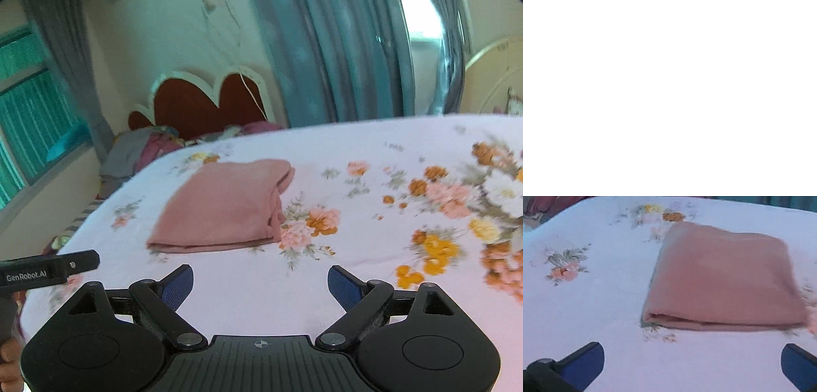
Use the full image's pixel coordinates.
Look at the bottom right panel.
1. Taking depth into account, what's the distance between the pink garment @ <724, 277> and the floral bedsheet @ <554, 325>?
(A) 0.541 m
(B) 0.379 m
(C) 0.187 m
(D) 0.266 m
(D)
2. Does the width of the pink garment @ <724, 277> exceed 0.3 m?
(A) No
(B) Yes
(A)
